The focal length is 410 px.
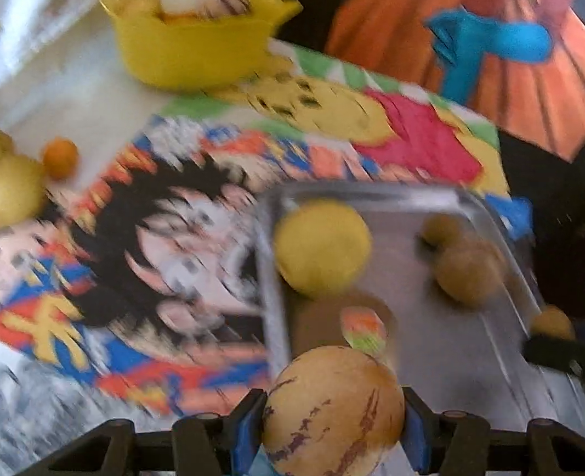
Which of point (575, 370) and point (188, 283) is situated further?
point (188, 283)

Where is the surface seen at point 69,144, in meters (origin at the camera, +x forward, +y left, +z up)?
(0.293, 0.183, 0.082)

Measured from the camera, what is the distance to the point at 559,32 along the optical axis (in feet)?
1.950

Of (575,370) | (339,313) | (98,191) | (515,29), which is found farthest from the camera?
(515,29)

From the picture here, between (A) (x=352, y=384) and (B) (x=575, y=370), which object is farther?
(B) (x=575, y=370)

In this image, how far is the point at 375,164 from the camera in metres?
0.361

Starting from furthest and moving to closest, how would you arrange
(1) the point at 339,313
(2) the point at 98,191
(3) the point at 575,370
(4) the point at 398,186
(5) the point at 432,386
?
1. (4) the point at 398,186
2. (2) the point at 98,191
3. (5) the point at 432,386
4. (1) the point at 339,313
5. (3) the point at 575,370

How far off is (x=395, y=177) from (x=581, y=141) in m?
0.694

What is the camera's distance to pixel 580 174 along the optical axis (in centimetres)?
78.8

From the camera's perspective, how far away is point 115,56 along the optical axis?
0.470 meters

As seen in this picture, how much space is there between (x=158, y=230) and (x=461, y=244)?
0.688ft

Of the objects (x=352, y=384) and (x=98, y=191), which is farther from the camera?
(x=98, y=191)

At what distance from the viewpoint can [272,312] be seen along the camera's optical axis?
233 mm

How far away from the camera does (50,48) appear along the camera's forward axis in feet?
1.145

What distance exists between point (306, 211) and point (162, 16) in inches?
12.28

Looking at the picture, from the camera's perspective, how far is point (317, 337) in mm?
195

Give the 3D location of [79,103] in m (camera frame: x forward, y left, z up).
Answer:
(0.387, 0.234, 0.154)

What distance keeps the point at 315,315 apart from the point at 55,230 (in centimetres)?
20.0

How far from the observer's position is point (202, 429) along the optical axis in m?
0.089

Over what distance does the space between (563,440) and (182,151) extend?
1.131 ft

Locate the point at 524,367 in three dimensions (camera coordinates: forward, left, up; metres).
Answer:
(0.236, -0.160, -0.085)

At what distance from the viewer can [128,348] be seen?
0.686 ft

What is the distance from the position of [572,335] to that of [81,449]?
22.0 centimetres
